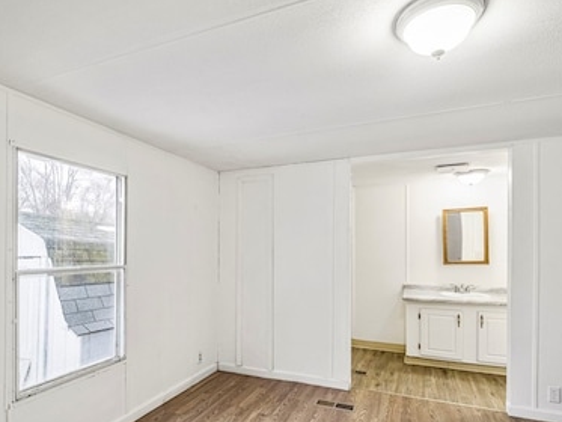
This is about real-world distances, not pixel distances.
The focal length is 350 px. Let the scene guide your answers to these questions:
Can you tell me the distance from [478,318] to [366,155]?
8.01 ft

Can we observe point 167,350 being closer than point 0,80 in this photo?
No

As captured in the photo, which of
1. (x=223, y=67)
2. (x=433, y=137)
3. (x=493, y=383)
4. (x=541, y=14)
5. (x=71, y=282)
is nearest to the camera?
(x=541, y=14)

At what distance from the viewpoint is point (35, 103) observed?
2191 millimetres

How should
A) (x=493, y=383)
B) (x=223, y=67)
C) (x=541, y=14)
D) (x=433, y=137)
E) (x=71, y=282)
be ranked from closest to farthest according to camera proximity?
(x=541, y=14) → (x=223, y=67) → (x=71, y=282) → (x=433, y=137) → (x=493, y=383)

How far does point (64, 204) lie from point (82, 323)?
88cm

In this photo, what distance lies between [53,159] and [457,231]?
4.78 m

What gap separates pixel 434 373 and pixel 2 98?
4.90 m

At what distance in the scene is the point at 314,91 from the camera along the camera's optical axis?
7.18ft

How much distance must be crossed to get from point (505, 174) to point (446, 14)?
3.99 m

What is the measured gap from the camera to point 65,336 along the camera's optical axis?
2280 millimetres

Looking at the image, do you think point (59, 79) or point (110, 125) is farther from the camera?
point (110, 125)

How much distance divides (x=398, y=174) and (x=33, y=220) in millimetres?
3970

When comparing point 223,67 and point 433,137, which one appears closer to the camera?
point 223,67

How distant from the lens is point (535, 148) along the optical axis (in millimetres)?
3250

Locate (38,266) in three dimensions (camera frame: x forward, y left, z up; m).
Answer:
(2.14, 1.58, -0.36)

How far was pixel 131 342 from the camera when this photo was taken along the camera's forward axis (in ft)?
9.12

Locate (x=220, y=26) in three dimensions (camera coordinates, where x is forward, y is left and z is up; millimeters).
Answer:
(1533, 266, 765)

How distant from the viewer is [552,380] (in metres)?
3.00

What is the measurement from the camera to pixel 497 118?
107 inches

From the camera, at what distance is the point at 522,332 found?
3.12 m

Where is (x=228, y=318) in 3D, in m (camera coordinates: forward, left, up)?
(4.09, 0.66, -1.32)

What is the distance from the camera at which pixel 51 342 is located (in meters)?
2.18
